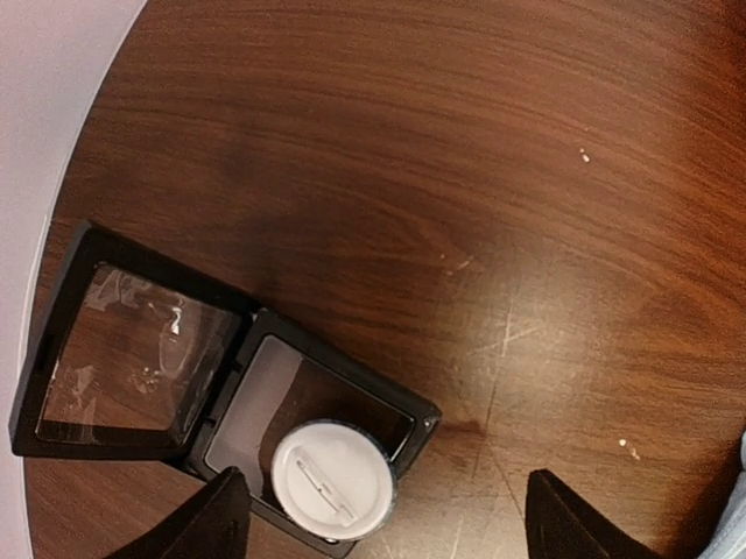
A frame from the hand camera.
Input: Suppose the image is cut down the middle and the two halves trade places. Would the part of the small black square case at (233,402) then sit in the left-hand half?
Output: no
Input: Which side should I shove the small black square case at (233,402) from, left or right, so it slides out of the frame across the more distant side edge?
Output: left
